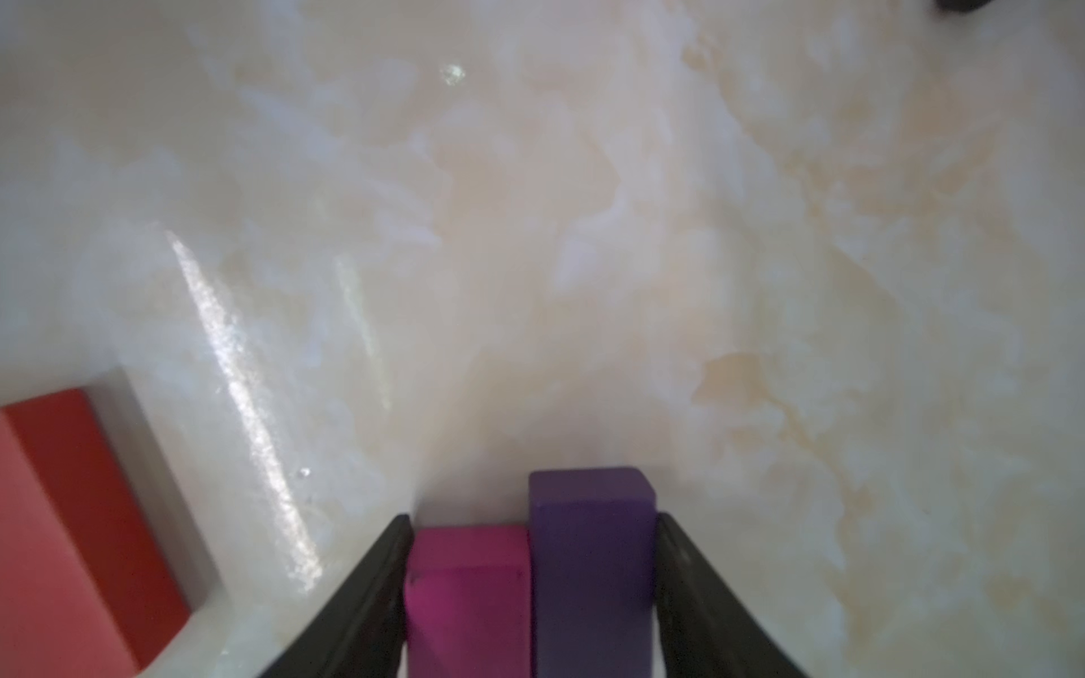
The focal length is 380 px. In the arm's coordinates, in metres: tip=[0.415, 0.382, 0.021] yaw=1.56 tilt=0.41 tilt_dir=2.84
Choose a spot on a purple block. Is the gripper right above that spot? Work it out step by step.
Purple block: pixel (590, 557)
Where the gripper would land: (532, 541)
Gap right in the picture ≈ 0.012 m
Gap up in the picture ≈ 0.001 m
Picture right, in the arm's axes = (cos(yaw), sin(yaw)) = (cos(1.56), sin(1.56)) = (0.011, 1.000)
Picture up, in the arm's axes = (-sin(yaw), cos(yaw)) = (-1.000, 0.011)
Move = gap right × picture right + gap up × picture up = 0.012 × (0.011, 1.000) + 0.001 × (-1.000, 0.011) = (-0.001, 0.012) m
Target = tip + move = (0.415, 0.382) + (-0.001, 0.012) = (0.414, 0.394) m
Length of the move = √((-0.001)² + 0.012²) = 0.012 m
Lined up (within 0.02 m)? 0.012 < 0.02, so yes
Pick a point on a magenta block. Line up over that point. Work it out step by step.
Magenta block: pixel (467, 586)
Where the gripper would land: (532, 541)
Gap right in the picture ≈ -0.016 m
Gap up in the picture ≈ -0.002 m
Picture right, in the arm's axes = (cos(yaw), sin(yaw)) = (cos(1.56), sin(1.56)) = (0.011, 1.000)
Picture up, in the arm's axes = (-sin(yaw), cos(yaw)) = (-1.000, 0.011)
Move = gap right × picture right + gap up × picture up = -0.016 × (0.011, 1.000) + (-0.002) × (-1.000, 0.011) = (0.002, -0.016) m
Target = tip + move = (0.415, 0.382) + (0.002, -0.016) = (0.417, 0.366) m
Length of the move = √(0.002² + (-0.016)²) = 0.016 m
Lined up already (within 0.02 m)? 0.016 < 0.02, so yes
